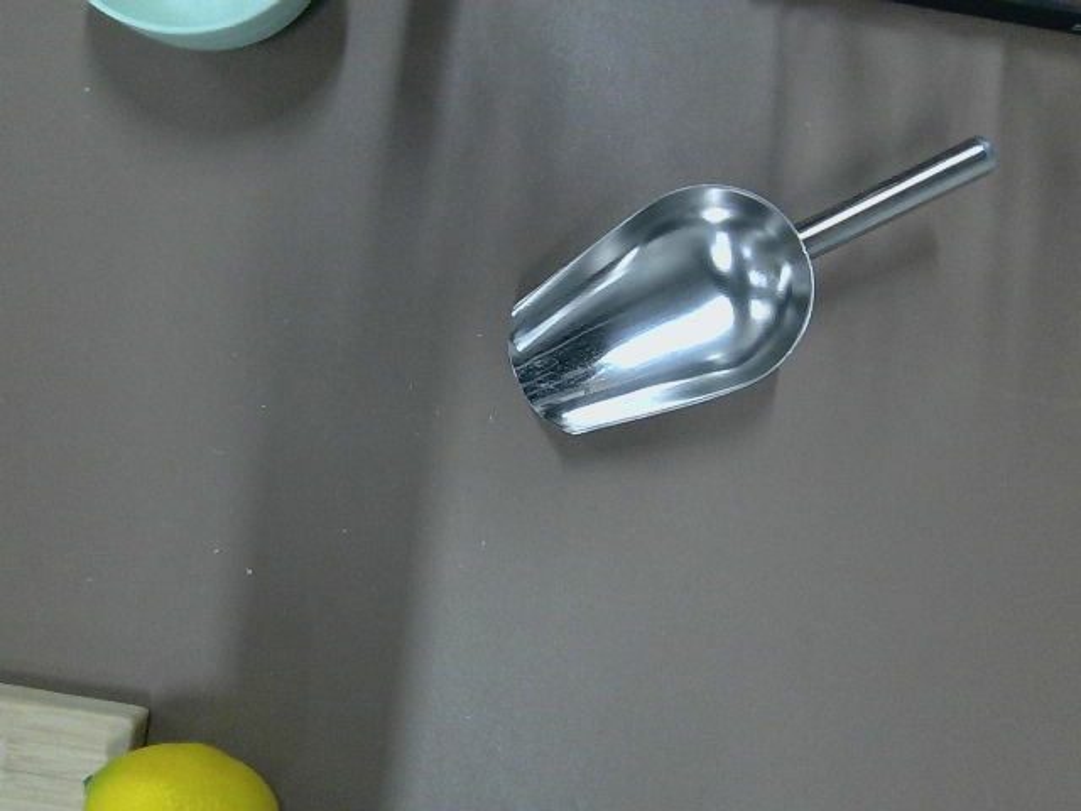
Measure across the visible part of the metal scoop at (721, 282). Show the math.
Physical span ~ 24.2 cm
Opposite edges: (519, 384), (992, 148)
Apparent span = sqrt((992 - 519)**2 + (384 - 148)**2) = 529 px
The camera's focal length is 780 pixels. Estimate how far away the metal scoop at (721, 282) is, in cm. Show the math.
Depth = focal length * physical span / apparent span = 780 * 24.2 / 529 = 35.7 cm
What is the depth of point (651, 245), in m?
0.375
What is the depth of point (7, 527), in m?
0.392
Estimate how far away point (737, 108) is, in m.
0.409
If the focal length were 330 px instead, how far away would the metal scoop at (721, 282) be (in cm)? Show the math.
Depth = focal length * physical span / apparent span = 330 * 24.2 / 529 = 15.1 cm
